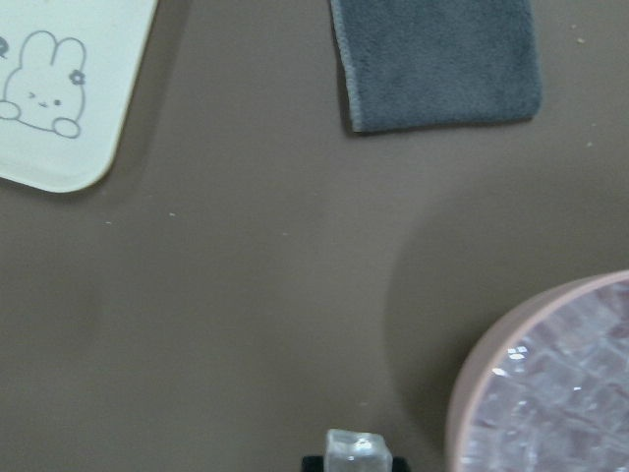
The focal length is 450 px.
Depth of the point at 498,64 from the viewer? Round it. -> The depth is 0.29 meters.
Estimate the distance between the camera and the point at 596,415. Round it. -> 0.24 meters or so.
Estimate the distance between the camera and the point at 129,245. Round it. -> Estimated at 0.30 meters.
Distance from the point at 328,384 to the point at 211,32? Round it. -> Around 0.24 meters, point to point.
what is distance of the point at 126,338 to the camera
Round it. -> The depth is 0.30 meters.
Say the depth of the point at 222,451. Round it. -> Approximately 0.30 meters.
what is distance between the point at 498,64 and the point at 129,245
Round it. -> That's roughly 0.27 meters.
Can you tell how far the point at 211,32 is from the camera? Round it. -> 0.30 meters or so.
